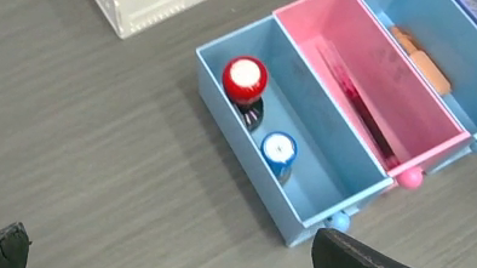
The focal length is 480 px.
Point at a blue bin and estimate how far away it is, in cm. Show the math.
Position in the image: (335, 177)
Edges: (235, 32), (346, 225)
Size in the image = √((346 − 235)² + (225 − 32)²) = 223 px
Real size ≈ 17.8 cm
Distance from the camera = focal length × real size ÷ size in the image = 480 × 17.8 ÷ 223 = 38.3 cm
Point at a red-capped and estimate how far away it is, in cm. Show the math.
Position in the image: (245, 77)
Edges: (245, 56), (245, 104)
Size in the image = 104 − 56 = 48 px
Real size ≈ 3.7 cm
Distance from the camera = focal length × real size ÷ size in the image = 480 × 3.7 ÷ 48 = 37.0 cm
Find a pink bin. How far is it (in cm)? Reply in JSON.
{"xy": [331, 20], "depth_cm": 44.0}
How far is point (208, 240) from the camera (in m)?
0.399
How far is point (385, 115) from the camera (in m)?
0.431
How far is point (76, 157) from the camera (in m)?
0.426
